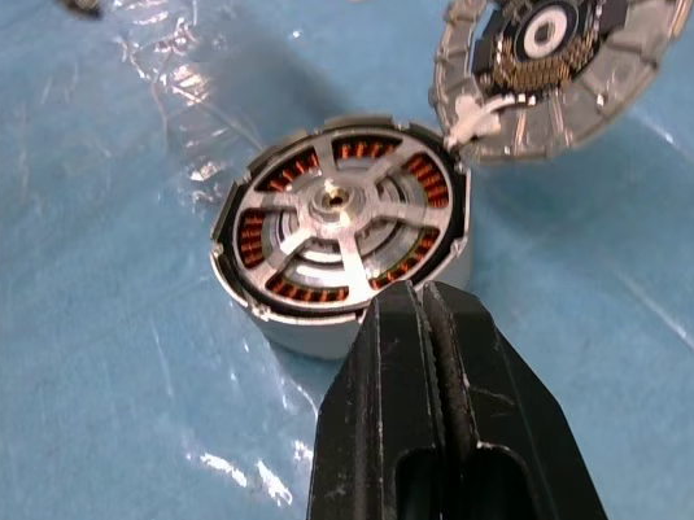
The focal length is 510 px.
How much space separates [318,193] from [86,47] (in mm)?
289

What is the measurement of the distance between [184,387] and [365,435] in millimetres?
146

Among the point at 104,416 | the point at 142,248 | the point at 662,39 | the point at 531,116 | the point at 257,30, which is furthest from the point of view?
the point at 257,30

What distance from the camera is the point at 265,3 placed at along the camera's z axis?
13.97 inches

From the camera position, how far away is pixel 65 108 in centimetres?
32.5

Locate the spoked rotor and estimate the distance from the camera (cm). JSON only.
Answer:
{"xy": [328, 217], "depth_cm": 17.9}

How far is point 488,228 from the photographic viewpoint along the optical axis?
0.674ft

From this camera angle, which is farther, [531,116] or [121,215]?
[121,215]

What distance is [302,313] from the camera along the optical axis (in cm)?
16.1

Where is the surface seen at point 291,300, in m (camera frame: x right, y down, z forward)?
(-0.018, 0.013, 0.164)

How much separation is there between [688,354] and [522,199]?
0.270 feet

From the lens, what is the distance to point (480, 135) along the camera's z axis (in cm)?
17.3

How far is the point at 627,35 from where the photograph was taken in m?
0.145

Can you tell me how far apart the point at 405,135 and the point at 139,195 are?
0.145 metres

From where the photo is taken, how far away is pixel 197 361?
198 mm

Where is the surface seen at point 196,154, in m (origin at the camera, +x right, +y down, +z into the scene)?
(-0.079, -0.055, 0.271)

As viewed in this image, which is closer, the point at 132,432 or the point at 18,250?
the point at 132,432

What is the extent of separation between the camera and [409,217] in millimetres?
170
